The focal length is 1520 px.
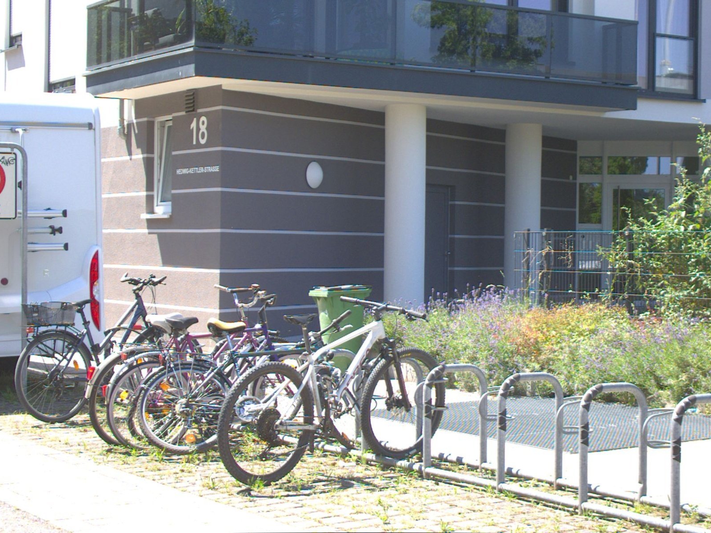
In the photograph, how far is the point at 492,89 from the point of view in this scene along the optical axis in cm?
2018

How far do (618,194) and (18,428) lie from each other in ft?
57.1

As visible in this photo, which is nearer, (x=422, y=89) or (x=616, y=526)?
(x=616, y=526)

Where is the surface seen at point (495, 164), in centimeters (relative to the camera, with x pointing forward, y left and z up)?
(2436, -224, 163)

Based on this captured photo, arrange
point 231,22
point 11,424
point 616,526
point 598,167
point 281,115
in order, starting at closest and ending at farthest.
1. point 616,526
2. point 11,424
3. point 231,22
4. point 281,115
5. point 598,167

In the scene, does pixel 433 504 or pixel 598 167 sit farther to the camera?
pixel 598 167

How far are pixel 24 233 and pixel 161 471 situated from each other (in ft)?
15.1

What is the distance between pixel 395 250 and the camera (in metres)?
22.0

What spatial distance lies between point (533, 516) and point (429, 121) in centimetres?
1349

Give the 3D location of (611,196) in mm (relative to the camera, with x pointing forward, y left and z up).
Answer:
(31973, -5370, 1461)

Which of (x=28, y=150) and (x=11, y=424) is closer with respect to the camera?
(x=11, y=424)

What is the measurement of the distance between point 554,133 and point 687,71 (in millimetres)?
2269

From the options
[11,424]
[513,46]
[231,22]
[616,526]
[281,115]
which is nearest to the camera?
[616,526]

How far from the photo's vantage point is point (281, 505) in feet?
26.7

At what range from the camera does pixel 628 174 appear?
27.1 metres

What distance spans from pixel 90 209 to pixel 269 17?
5498 mm

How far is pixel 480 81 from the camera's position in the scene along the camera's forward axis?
65.8 feet

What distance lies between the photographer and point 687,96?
75.1 ft

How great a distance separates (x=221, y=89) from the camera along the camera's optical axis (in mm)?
19272

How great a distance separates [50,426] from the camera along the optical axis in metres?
11.3

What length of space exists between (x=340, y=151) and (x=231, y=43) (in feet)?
9.48

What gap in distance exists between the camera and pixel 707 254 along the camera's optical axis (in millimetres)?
14278

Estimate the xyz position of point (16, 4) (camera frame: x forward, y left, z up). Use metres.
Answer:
(25.76, 5.75, 4.40)
